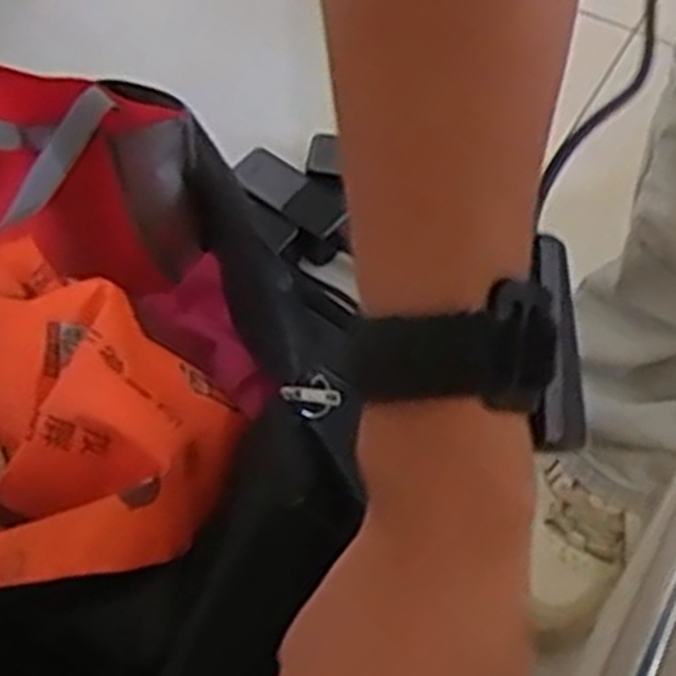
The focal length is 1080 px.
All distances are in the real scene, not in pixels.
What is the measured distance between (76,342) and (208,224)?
0.635ft

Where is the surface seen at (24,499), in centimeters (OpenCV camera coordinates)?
(-18.9, 9.8, 64.9)

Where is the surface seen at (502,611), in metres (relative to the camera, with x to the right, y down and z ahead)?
(0.047, 0.078, 0.304)

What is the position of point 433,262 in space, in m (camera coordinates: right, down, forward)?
(0.025, -0.020, 0.287)

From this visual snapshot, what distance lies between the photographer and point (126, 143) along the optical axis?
0.757 metres

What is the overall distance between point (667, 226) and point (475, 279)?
435 millimetres

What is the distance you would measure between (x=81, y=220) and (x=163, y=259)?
7.1cm

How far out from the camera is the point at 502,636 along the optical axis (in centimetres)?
30.4

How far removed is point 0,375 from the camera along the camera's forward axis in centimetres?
65.3

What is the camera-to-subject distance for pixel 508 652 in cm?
30.6

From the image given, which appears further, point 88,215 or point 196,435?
point 88,215

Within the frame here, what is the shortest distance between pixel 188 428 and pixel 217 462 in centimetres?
3.2

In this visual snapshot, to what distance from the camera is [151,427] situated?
2.061 ft

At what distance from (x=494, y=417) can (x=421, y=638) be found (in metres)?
0.066

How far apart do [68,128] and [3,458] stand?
236mm

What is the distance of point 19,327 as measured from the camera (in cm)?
66.0

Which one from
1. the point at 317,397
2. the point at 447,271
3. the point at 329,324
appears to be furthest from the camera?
the point at 329,324

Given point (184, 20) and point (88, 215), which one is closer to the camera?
point (88, 215)

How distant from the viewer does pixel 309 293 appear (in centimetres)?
82.8

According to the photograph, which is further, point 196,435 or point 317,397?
point 317,397

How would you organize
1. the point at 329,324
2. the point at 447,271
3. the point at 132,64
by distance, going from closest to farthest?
the point at 447,271 → the point at 329,324 → the point at 132,64

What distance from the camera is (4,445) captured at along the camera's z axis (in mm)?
680

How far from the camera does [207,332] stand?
0.816 m
